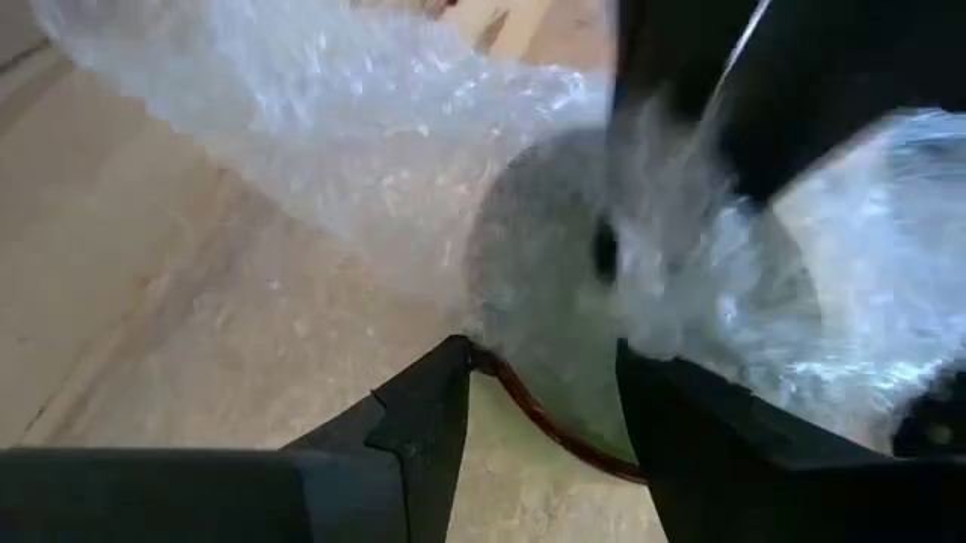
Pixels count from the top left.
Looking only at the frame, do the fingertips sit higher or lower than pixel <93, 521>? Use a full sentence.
The fingertips are higher in the frame.
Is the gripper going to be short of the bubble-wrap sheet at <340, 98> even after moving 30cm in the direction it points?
No
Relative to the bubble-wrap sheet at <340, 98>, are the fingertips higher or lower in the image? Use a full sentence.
In the image, the fingertips appear lower than the bubble-wrap sheet at <340, 98>.
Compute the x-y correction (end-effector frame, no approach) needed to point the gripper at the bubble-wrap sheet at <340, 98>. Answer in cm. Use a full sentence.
Move 8.3cm to the left and 5.6cm up to align with the bubble-wrap sheet at <340, 98>.
